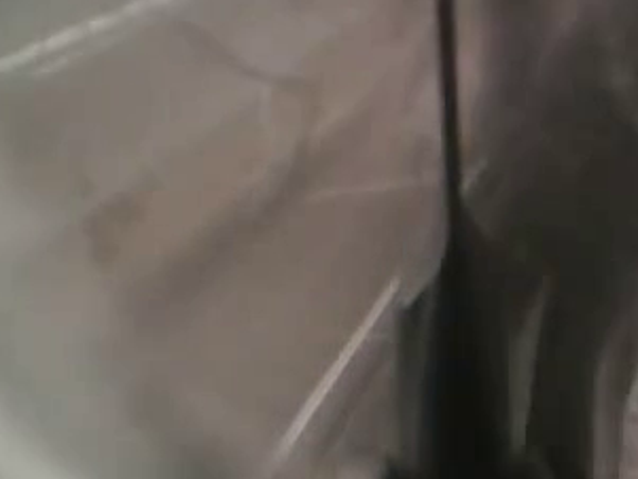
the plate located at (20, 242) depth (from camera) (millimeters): 150
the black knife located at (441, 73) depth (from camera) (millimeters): 123
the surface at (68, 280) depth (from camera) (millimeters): 150
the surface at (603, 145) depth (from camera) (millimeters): 120
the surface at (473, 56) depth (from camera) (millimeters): 121
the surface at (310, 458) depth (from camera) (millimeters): 149
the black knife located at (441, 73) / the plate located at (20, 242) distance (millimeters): 65
